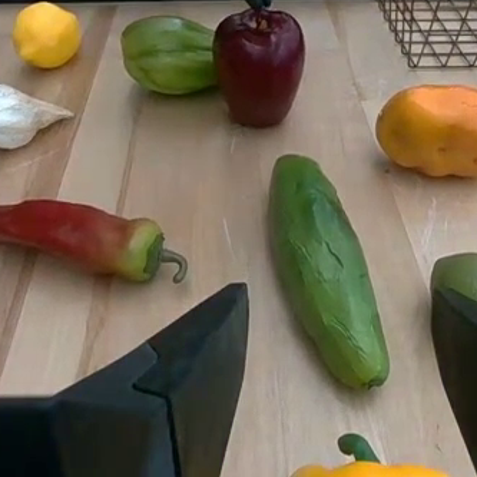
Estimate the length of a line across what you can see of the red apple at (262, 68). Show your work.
True span ≈ 6.3 cm
Edge pixels: (217, 68), (302, 68)
Span in pixels = 302 - 217 = 85 px
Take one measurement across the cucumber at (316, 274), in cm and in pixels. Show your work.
True span ≈ 4.9 cm
Edge pixels: (281, 287), (363, 259)
Span in pixels = √((363 - 281)² + (287 - 259)²) = 87 px
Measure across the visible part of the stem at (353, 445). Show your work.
True span ≈ 1.8 cm
Edge pixels: (339, 438), (377, 457)
Span in pixels = √((377 - 339)² + (457 - 438)²) = 42 px
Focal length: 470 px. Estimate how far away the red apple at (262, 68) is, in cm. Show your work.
Distance from the camera = focal length × true span / span in pixels = 470 × 6.3 / 85 = 34.8 cm
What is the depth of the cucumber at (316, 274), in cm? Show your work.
Distance from the camera = focal length × true span / span in pixels = 470 × 4.9 / 87 = 26.5 cm
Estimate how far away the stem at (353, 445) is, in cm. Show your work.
Distance from the camera = focal length × true span / span in pixels = 470 × 1.8 / 42 = 20.1 cm
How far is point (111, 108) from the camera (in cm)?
38.5
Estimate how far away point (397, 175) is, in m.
0.345
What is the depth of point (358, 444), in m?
0.183
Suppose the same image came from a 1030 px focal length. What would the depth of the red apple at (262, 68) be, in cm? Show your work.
Distance from the camera = focal length × true span / span in pixels = 1030 × 6.3 / 85 = 76.3 cm
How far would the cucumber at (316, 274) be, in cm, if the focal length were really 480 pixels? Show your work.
Distance from the camera = focal length × true span / span in pixels = 480 × 4.9 / 87 = 27.0 cm
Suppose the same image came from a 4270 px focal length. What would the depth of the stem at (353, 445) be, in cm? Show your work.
Distance from the camera = focal length × true span / span in pixels = 4270 × 1.8 / 42 = 183.0 cm
